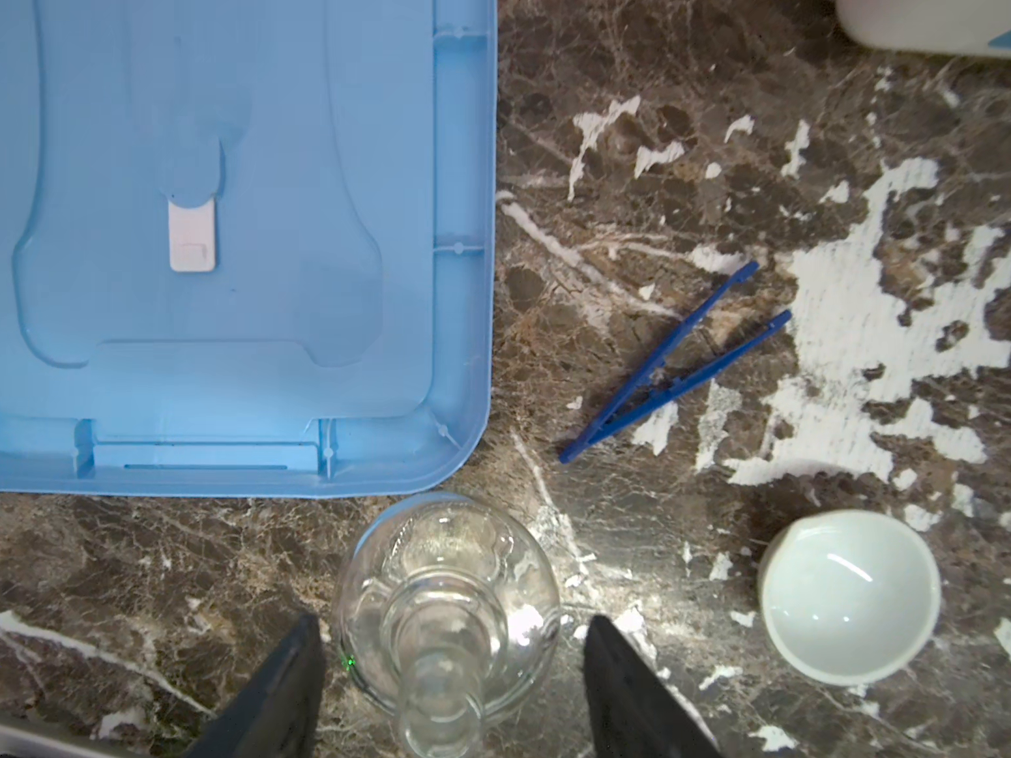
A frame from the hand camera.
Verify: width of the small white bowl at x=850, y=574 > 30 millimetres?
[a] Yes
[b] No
a
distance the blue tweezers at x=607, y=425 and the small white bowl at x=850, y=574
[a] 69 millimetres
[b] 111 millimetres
b
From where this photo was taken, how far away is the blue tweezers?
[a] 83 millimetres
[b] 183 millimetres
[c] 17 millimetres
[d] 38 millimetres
b
